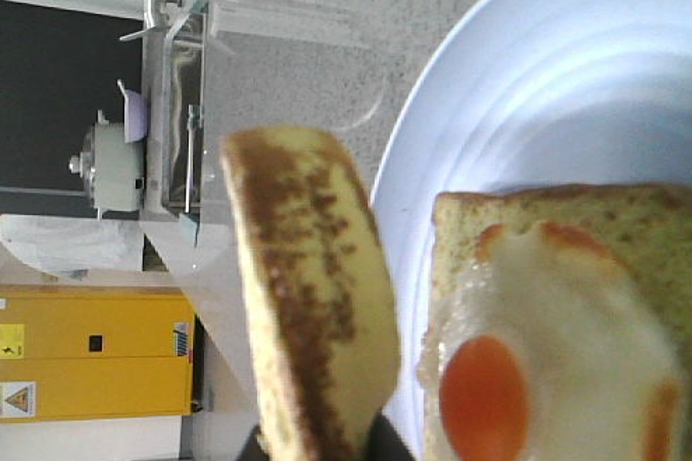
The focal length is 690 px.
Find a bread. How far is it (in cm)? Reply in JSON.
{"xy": [312, 264], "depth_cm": 9.2}
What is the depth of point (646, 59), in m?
0.173
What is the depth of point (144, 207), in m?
1.801
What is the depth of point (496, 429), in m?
0.182
